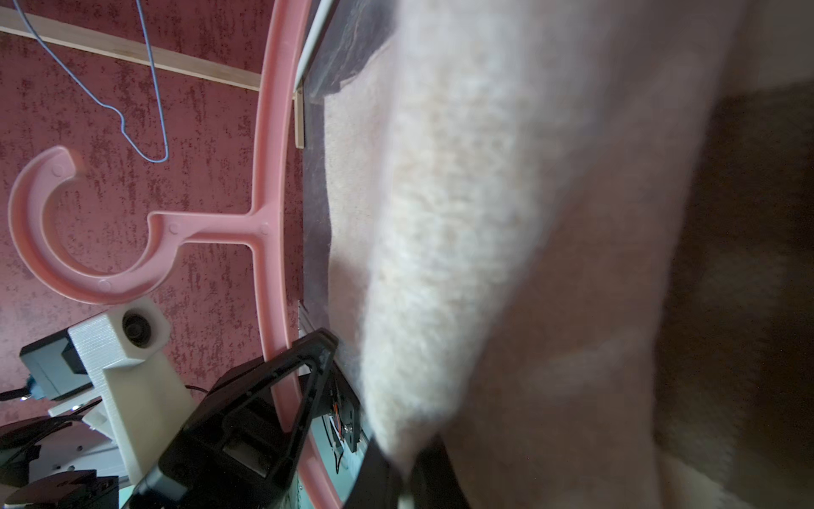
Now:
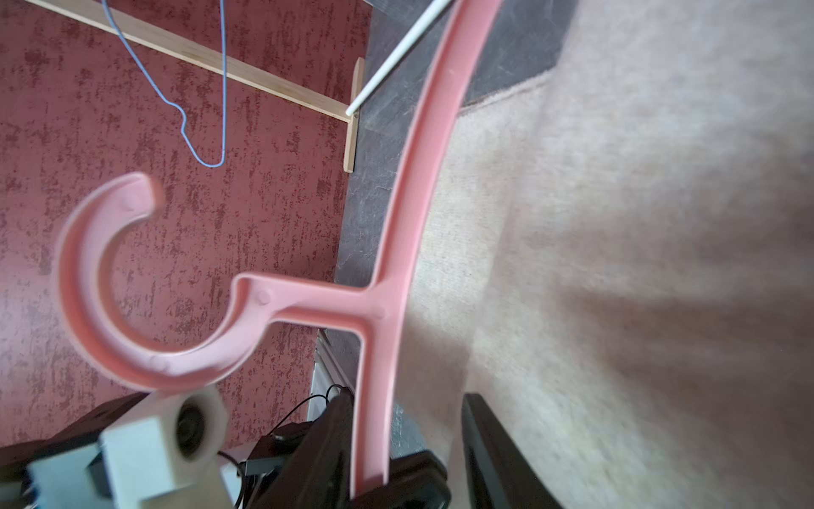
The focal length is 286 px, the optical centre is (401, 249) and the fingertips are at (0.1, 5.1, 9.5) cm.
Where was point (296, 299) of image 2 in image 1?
[201, 226]
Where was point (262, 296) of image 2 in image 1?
[173, 228]
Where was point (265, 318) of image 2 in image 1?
[178, 243]
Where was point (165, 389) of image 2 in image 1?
[111, 302]
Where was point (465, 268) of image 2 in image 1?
[367, 211]
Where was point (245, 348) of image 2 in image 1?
[165, 267]
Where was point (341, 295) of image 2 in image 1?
[234, 220]
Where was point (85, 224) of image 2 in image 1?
[27, 192]
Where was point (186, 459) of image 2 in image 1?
[136, 346]
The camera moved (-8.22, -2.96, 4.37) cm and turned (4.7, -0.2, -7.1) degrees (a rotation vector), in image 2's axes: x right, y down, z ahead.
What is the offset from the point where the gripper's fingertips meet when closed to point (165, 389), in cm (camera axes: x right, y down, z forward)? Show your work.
Same point in image 1: (111, 302)
Lens distortion: small
Without the rotation = (111, 302) rotated by (-4.7, 0.2, 7.1) degrees = (103, 289)
Disparity in y = 289 - 389 = -100 px
Pixels from centre = 289 - 249 = 40 px
Depth = (focal length · move down - pixels from centre · move ahead) / disparity = (286 · (-2.96) - 40 · 4.37) / (-100) = (-846.56 - 174.8) / (-100) = -1021.36 / (-100) = 10.2 cm
Right of the camera ≈ -8.5 cm
Down from the camera ≈ 4.7 cm
Offset = (right, down, depth) - fingertips = (-8.5, 4.7, 10.2) - (0.1, 5.1, 9.5) = (-8.6, -0.4, 0.7) cm
Would closing now pinch that exact spot? no
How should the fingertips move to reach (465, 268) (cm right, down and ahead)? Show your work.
Same point in image 1: (367, 211)
Lens distortion: small
Without the rotation = (367, 211) rotated by (-4.7, 0.2, 7.1) degrees = (372, 231)
Disparity in x = 372 - 465 = -93 px
Pixels from centre = 372 - 401 = -29 px
Depth = (focal length · move right - pixels from centre · move ahead) / disparity = (286 · (-8.22) - (-29) · 4.37) / (-93) = (-2350.92 - (-126.73)) / (-93) = -2224.19 / (-93) = 23.9 cm
Right of the camera ≈ 5.3 cm
Down from the camera ≈ 1.4 cm
Offset = (right, down, depth) - fingertips = (5.3, 1.4, 23.9) - (0.1, 5.1, 9.5) = (5.2, -3.7, 14.4) cm
Would closing now pinch that exact spot? no
